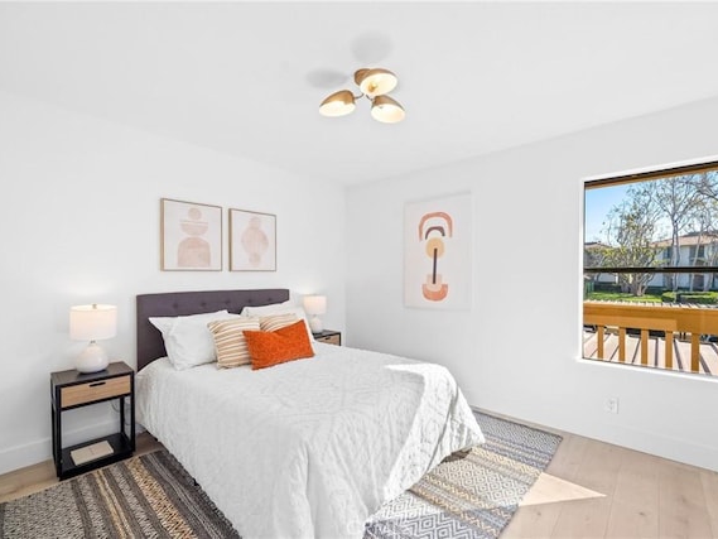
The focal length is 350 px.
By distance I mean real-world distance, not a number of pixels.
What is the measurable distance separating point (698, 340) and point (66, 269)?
15.1 ft

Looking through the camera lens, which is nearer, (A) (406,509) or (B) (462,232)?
(A) (406,509)

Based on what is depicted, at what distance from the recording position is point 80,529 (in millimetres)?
1788

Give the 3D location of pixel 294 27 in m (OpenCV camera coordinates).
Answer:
(-0.30, -1.14, 1.66)

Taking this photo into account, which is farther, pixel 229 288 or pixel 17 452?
pixel 229 288

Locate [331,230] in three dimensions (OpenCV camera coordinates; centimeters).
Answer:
(-35, -50, 447)

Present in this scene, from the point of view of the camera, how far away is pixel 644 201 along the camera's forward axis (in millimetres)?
2802

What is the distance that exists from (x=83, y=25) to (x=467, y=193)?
303 cm

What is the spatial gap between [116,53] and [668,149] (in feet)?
11.6

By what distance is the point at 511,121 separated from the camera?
8.78 ft

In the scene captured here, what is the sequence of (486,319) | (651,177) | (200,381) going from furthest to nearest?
(486,319), (651,177), (200,381)

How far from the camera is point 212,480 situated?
1.80 m

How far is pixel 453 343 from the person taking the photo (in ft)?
11.8

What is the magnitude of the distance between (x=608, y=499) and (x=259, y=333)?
2429 millimetres

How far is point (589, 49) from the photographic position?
183 cm

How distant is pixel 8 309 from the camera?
7.52ft

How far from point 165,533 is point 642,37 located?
343cm

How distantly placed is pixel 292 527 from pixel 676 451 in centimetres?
269

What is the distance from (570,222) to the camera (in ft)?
9.45

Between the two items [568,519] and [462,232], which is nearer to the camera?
[568,519]

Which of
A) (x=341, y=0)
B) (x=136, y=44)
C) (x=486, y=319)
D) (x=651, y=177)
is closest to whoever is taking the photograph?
(x=341, y=0)

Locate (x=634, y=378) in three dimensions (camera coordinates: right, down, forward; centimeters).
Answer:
(206, 81, 263)

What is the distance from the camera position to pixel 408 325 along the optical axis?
399 centimetres
